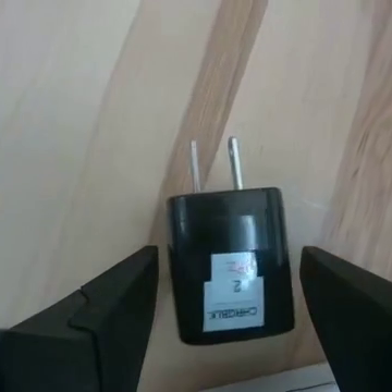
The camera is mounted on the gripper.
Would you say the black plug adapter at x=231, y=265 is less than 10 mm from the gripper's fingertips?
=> Nope
